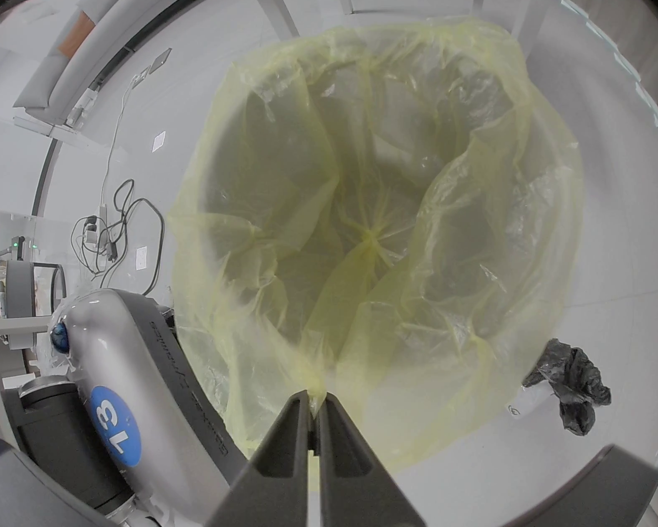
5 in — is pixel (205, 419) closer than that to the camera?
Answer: No.
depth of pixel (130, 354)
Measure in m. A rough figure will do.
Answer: 0.16 m.
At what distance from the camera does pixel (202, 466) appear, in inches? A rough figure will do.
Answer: 5 in.
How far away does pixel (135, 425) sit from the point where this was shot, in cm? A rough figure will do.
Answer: 13 cm.
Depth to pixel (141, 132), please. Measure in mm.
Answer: 555 mm.
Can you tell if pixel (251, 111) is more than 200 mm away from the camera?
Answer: No.
